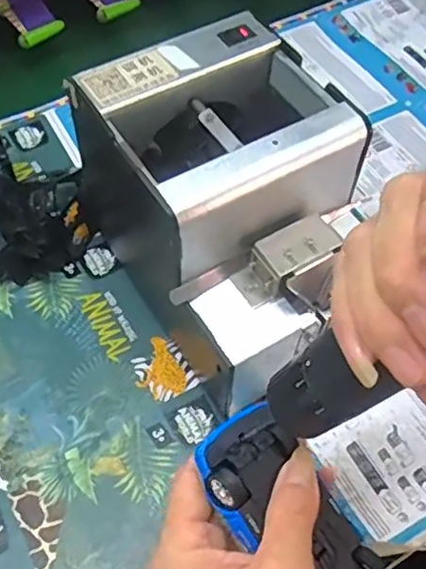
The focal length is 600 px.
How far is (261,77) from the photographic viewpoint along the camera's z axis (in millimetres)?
376

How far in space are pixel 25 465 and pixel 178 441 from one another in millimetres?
95

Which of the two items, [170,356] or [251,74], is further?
[170,356]

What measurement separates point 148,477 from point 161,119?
214mm

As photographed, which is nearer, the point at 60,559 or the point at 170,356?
the point at 60,559

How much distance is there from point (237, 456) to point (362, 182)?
0.928 feet

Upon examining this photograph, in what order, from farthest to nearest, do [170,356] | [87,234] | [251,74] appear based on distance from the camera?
[87,234], [170,356], [251,74]

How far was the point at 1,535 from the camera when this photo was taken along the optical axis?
0.344 metres

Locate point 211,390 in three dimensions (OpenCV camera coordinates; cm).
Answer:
(-0.1, 6.9, 39.0)

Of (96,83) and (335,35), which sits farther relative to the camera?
(335,35)

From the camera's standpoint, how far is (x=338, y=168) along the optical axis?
36.2cm

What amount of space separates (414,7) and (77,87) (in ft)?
1.452

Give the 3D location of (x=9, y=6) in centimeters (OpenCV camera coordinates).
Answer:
(-19.3, -26.4, 57.8)

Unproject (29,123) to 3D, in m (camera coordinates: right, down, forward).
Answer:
(-0.160, -0.139, 0.525)

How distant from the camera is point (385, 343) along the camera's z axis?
19.5 centimetres

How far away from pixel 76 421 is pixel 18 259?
0.390ft

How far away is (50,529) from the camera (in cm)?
34.7

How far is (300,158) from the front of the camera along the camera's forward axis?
311 mm

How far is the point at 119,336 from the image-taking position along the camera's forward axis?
41.7 cm

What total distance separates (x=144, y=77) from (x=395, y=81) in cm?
31.2

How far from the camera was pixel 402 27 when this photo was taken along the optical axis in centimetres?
61.5

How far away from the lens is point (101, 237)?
45.8cm

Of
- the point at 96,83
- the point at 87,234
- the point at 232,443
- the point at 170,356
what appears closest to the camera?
the point at 232,443
